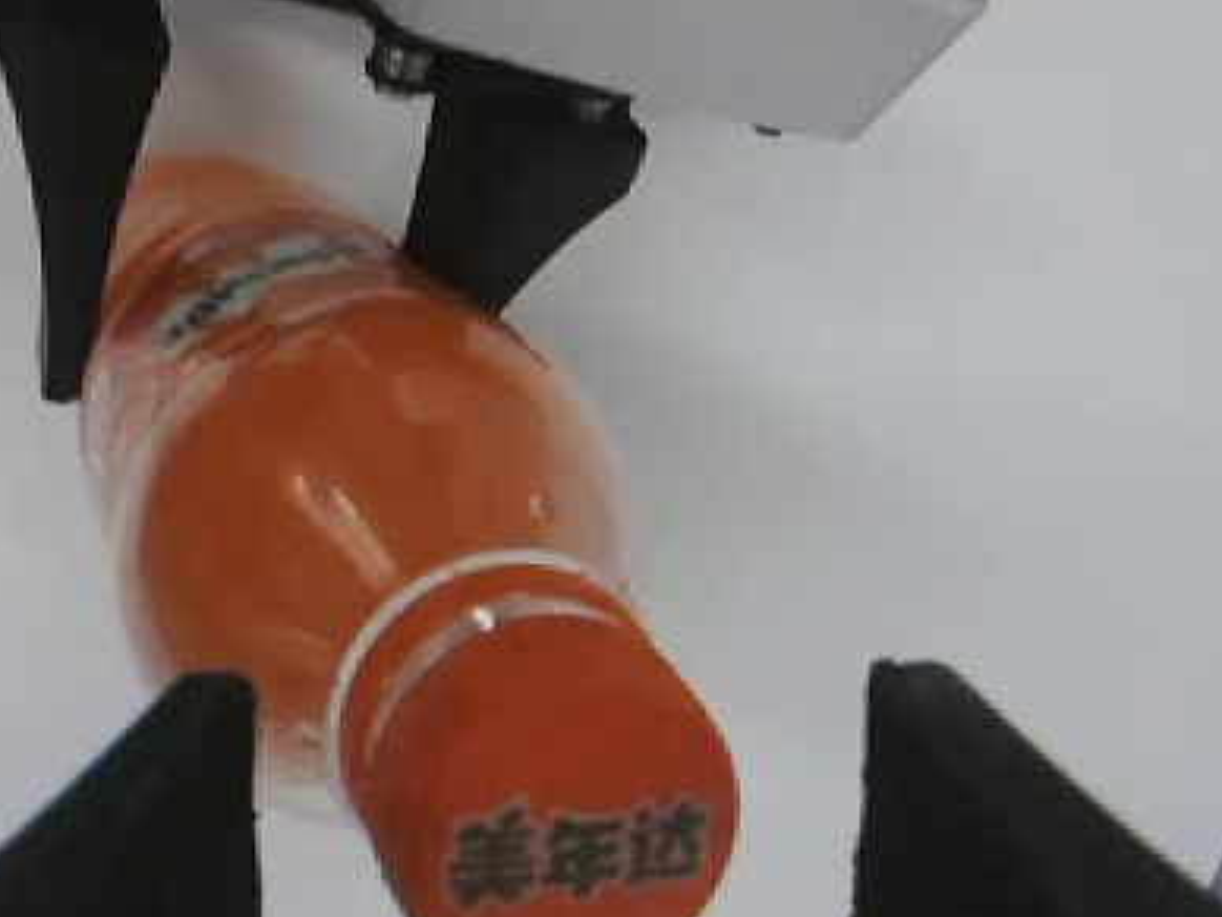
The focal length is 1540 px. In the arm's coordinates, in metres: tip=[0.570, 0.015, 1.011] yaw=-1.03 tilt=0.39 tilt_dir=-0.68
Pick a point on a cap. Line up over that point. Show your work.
Cap: at (559, 811)
Spot straight below the gripper: (571, 793)
Gap right in the image ≈ -0.001 m
Gap up in the image ≈ -0.001 m
Image right, in the arm's axes = (cos(yaw), sin(yaw)) = (cos(-1.03), sin(-1.03)) = (0.515, -0.857)
Image up, in the arm's axes = (-sin(yaw), cos(yaw)) = (0.857, 0.515)
Move = gap right × image right + gap up × image up = -0.001 × (0.515, -0.857) + (-0.001) × (0.857, 0.515) = (-0.001, 0.000) m
Target = tip + move = (0.570, 0.015) + (-0.001, 0.000) = (0.569, 0.015) m
Distance to move = √((-0.001)² + 0.000²) = 0.001 m
Lined up before moving (within 0.02 m)? 0.001 < 0.02, so yes
